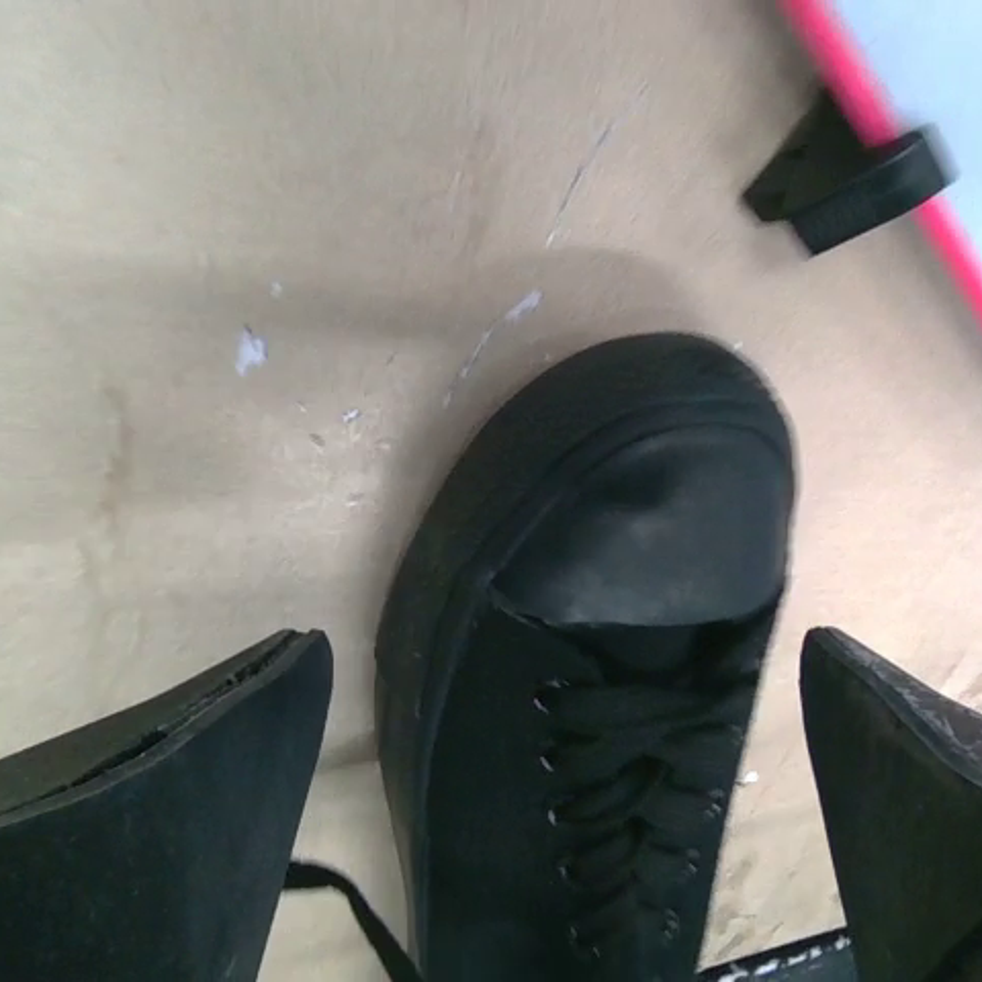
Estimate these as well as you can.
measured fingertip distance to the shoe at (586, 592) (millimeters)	23
